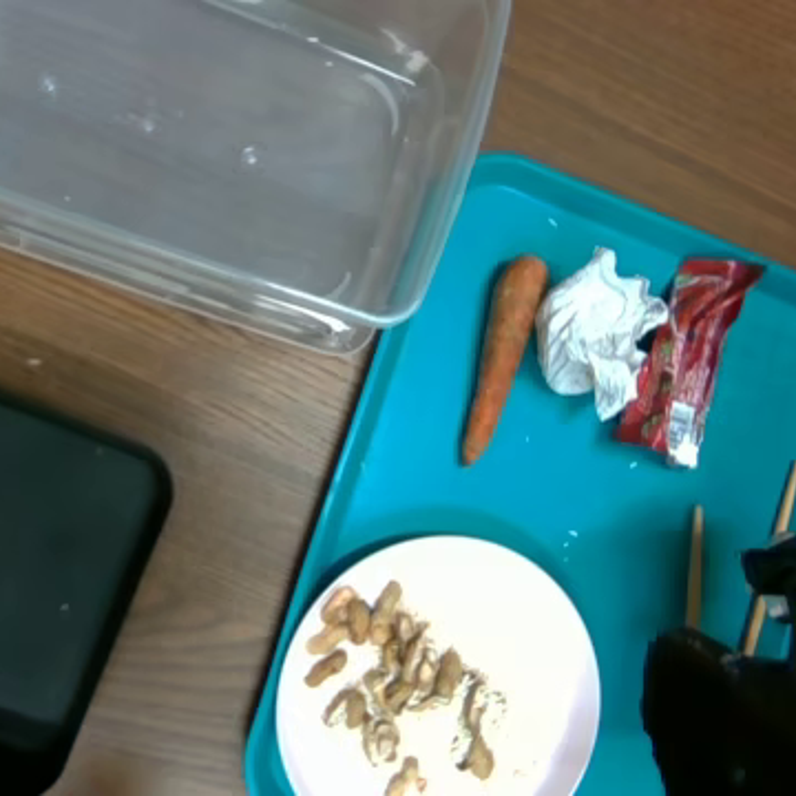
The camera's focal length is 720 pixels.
What's the lateral misalignment of the red wrapper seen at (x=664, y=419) relative to the jaws?
(1) left 211 millimeters
(2) right 211 millimeters
2
Before grasping the orange carrot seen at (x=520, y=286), should you move the gripper right?
(1) Yes
(2) No
1
Would the gripper still be short of the red wrapper after advancing 100 millimeters in the direction it points?
(1) No
(2) Yes
2
Along the approach direction, how far is the orange carrot past the fingertips?
(1) 538 millimeters
(2) 326 millimeters
2
